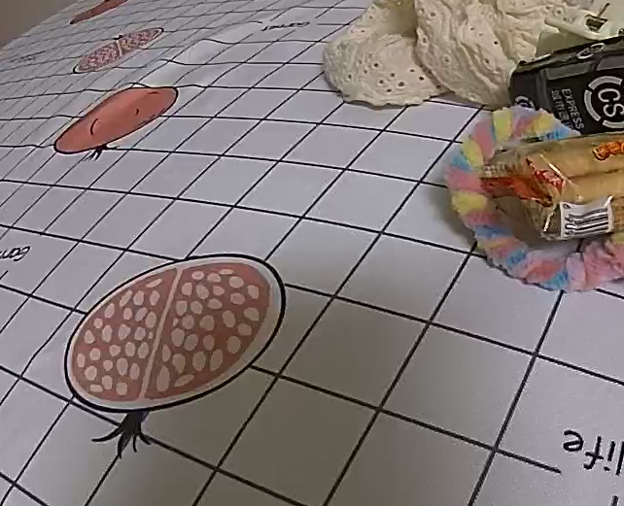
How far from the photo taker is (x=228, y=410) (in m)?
0.15

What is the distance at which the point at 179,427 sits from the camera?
0.482ft

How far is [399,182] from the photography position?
20.5 centimetres

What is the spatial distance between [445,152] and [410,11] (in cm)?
8.3

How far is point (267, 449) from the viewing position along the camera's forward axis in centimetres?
13.6

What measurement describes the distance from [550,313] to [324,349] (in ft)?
0.20

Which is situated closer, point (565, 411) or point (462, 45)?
point (565, 411)

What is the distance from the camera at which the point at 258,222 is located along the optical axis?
20.4cm

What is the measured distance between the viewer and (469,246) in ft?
0.57

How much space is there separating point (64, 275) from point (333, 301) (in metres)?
0.11

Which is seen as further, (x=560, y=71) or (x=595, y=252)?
(x=560, y=71)

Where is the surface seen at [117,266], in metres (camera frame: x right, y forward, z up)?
(-0.070, 0.206, -0.001)

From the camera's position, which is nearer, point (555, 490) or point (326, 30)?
point (555, 490)

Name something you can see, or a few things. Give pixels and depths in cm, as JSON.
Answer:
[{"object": "scrunchie", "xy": [572, 262], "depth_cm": 15.0}]

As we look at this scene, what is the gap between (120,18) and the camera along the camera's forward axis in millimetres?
513

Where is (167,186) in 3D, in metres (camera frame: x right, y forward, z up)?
(-0.059, 0.238, 0.029)

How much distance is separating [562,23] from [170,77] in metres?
0.23

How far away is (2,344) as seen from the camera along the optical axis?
0.638 ft
